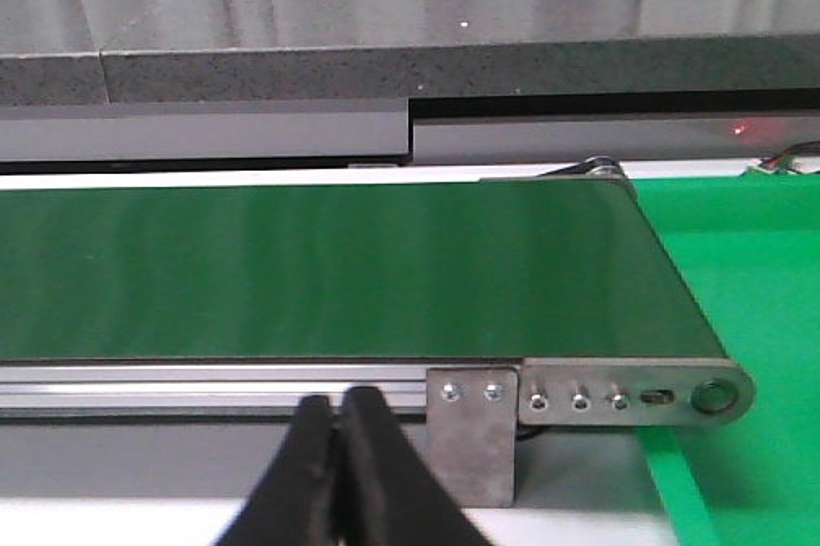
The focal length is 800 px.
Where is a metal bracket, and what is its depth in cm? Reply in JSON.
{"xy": [471, 402], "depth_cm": 29.8}
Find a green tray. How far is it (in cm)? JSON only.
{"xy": [758, 491], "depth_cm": 31.9}
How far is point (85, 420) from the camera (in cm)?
37.5
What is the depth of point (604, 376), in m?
0.287
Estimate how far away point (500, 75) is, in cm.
56.1
